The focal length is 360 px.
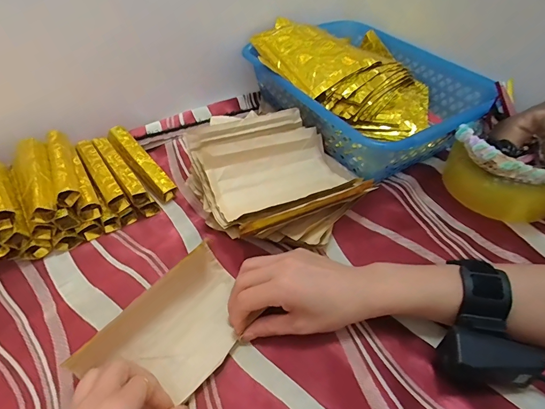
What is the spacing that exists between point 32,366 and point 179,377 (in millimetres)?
131

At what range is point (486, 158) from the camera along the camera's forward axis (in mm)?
377

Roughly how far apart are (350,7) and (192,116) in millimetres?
333

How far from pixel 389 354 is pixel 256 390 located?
11.6 cm

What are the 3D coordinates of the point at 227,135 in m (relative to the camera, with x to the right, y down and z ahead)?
(-0.054, -0.082, 0.428)

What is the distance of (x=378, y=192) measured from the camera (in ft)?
1.473

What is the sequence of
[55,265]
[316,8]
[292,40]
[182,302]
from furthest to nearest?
1. [316,8]
2. [292,40]
3. [55,265]
4. [182,302]

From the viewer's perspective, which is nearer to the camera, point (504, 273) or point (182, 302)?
point (504, 273)

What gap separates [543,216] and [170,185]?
0.439 metres

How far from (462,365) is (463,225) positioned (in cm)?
19.2

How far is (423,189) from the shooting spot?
44.6 centimetres

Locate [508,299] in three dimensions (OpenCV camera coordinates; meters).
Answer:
(0.186, 0.075, 0.286)

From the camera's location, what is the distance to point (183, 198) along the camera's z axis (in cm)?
46.1

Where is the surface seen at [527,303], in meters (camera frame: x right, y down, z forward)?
(0.202, 0.079, 0.288)

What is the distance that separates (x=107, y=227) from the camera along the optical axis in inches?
16.51

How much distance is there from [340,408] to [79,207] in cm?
32.8

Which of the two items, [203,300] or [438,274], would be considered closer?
[438,274]

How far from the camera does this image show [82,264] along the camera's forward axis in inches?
15.34

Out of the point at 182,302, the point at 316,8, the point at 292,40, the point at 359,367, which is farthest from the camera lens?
the point at 316,8

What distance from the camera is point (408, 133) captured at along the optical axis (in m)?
0.491

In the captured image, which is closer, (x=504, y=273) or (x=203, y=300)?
(x=504, y=273)

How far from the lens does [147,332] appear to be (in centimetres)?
32.9

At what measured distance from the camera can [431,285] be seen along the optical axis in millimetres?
303
